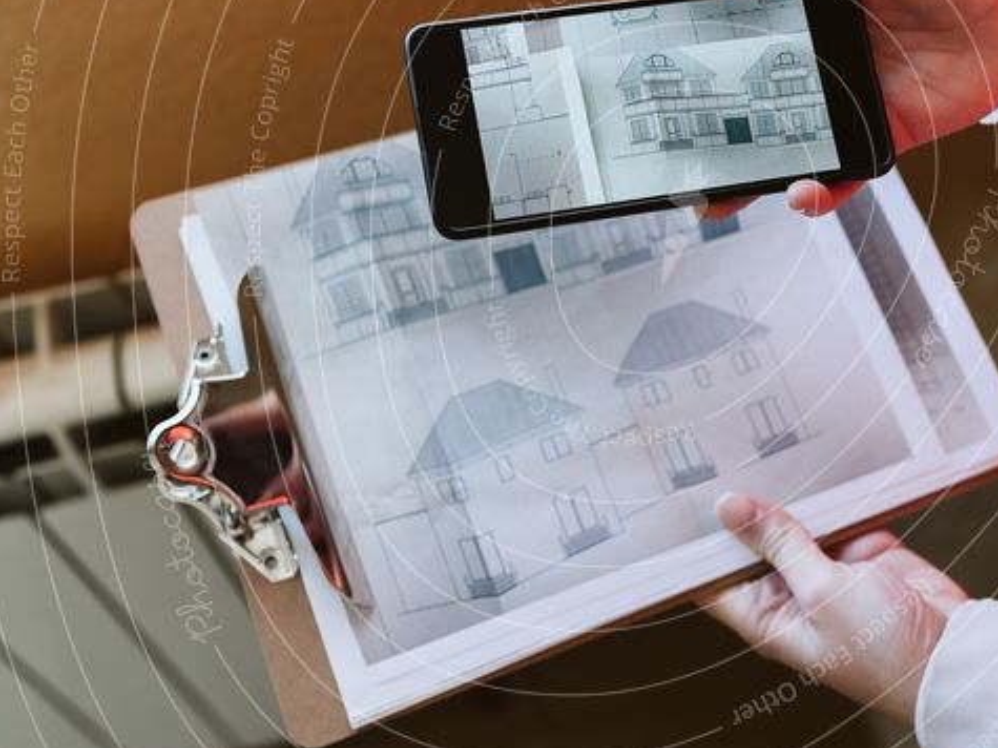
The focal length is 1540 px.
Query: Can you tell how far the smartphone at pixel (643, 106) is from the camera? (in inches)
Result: Its depth is about 20.4 in.
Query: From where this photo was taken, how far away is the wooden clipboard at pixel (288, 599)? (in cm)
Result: It's 54.0 cm away.
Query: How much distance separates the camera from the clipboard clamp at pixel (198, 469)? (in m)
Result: It's roughly 0.504 m from the lens.
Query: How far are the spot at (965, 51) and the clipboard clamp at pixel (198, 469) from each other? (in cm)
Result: I'd say 31.3 cm.
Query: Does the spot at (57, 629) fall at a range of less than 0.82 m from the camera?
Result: yes
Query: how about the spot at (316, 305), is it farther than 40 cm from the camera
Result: yes
